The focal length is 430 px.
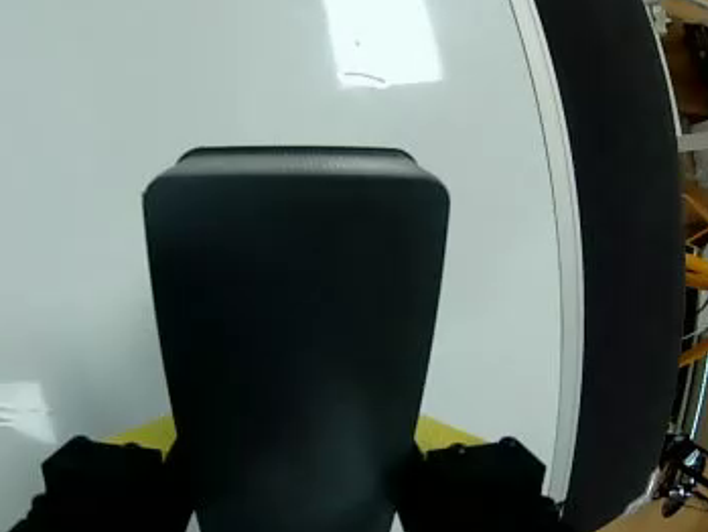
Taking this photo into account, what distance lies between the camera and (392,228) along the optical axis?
0.226 ft

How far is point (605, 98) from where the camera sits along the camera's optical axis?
0.680 feet

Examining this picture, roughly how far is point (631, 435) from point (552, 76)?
0.250 meters

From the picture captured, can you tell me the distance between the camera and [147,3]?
0.490 feet

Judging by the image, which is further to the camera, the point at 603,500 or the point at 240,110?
the point at 603,500

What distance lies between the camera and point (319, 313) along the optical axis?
0.236 feet

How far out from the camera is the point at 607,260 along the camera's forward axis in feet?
0.718

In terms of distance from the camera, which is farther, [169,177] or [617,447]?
[617,447]

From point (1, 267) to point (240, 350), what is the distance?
163 mm

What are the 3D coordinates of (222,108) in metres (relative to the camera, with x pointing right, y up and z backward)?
(-0.054, 0.066, -0.164)

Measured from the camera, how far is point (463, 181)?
191 mm

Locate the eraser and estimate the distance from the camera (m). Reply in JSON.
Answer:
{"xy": [297, 356], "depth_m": 0.074}

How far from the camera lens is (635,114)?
0.215m

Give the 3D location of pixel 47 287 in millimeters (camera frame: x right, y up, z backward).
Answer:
(-136, -11, -156)

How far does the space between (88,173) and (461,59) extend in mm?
179

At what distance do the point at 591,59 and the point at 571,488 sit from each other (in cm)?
27.2

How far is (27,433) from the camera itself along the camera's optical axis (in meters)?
0.161

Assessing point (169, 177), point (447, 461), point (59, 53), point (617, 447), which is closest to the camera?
point (169, 177)
